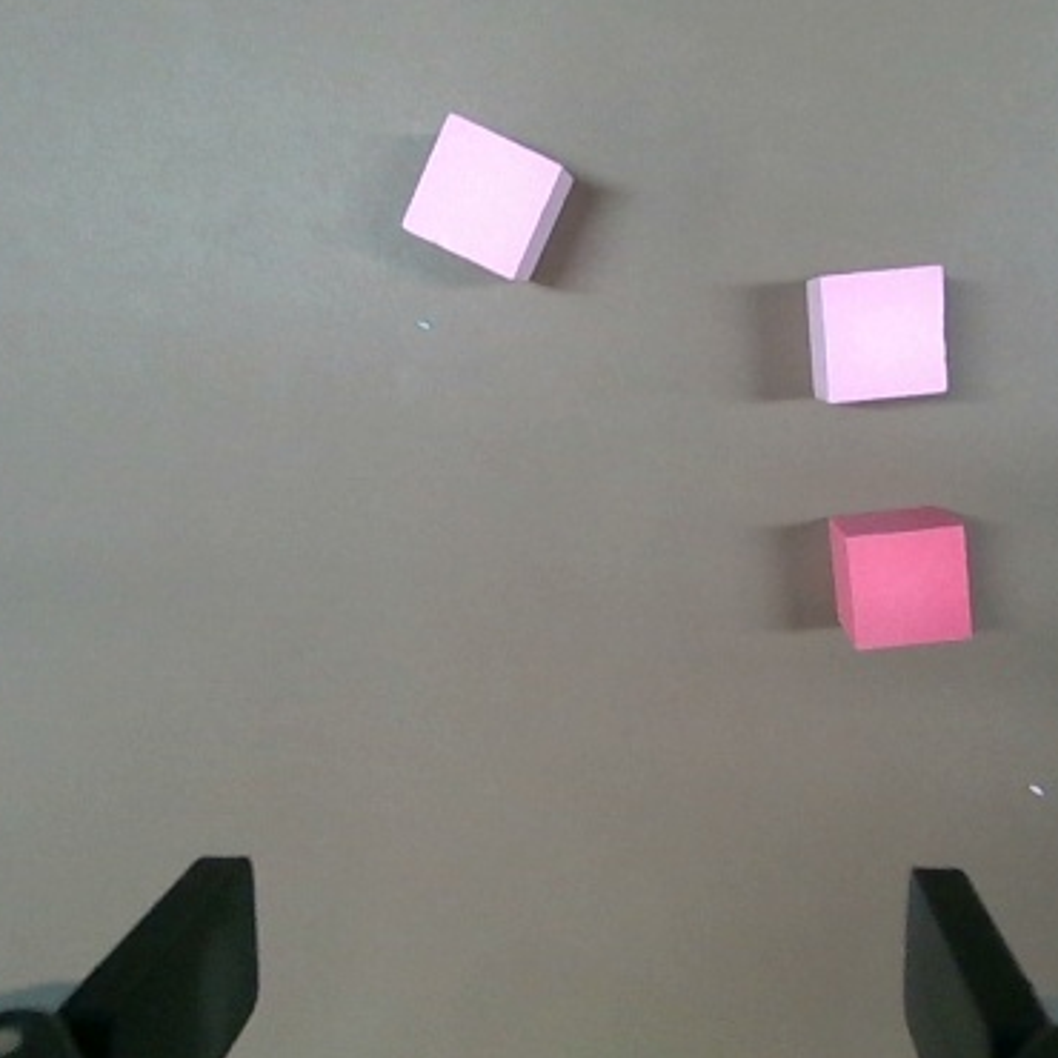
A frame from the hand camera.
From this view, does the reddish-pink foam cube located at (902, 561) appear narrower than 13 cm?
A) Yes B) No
A

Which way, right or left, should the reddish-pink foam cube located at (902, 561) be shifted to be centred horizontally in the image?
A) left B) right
A

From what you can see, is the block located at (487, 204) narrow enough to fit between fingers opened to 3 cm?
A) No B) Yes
A

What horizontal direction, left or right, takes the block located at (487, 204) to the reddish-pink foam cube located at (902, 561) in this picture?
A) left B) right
B

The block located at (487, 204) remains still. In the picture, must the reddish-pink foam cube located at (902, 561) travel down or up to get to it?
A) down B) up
B

